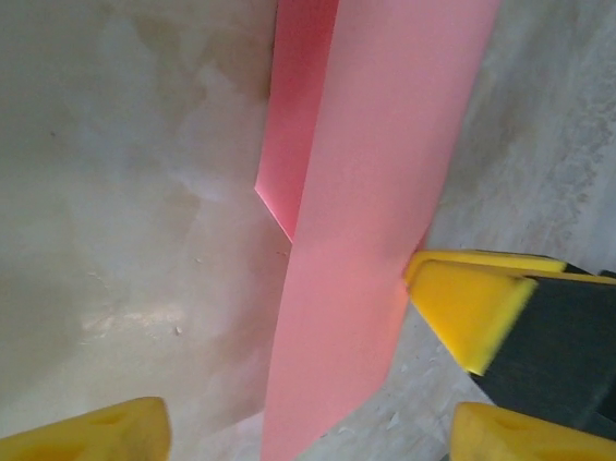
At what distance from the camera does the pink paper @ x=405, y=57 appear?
14.7 cm.
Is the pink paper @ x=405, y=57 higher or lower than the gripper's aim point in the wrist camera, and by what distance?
Up 7.2 cm.
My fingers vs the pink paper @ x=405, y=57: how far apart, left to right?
Right 3.2 cm.
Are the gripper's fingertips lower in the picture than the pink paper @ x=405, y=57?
Yes.
